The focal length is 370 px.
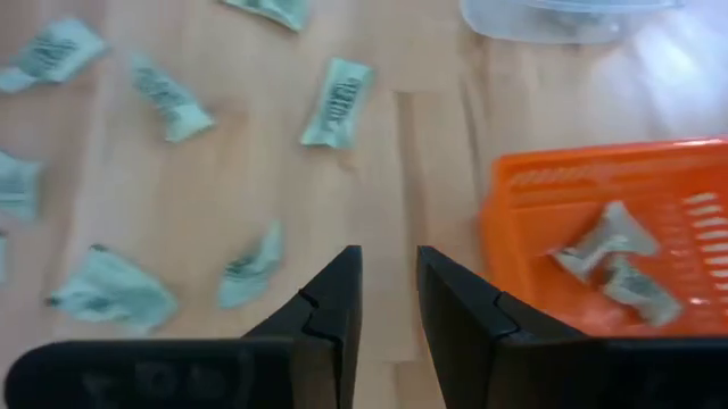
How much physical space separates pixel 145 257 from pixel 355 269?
153mm

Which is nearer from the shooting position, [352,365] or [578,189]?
[352,365]

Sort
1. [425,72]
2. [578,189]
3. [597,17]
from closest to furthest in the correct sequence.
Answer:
[578,189], [425,72], [597,17]

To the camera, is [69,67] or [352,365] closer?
[352,365]

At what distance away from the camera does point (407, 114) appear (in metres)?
0.227

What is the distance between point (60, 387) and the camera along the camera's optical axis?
0.035 meters

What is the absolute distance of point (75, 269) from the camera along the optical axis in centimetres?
18.7

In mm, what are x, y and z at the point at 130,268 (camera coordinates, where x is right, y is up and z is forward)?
(-119, -34, 188)

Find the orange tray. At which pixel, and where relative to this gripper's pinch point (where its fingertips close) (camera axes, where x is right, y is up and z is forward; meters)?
[535, 194], offset (0.081, 0.023, 0.087)

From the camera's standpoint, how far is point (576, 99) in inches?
9.43

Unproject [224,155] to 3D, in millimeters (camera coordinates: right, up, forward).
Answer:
(-78, 27, 210)

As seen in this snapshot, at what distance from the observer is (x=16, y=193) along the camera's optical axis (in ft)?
0.631

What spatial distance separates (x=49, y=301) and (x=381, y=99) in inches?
8.13

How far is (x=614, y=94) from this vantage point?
24.3 centimetres

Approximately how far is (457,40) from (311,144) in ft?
0.403

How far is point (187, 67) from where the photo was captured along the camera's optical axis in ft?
0.733

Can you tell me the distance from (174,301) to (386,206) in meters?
0.120

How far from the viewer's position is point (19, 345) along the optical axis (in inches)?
6.93
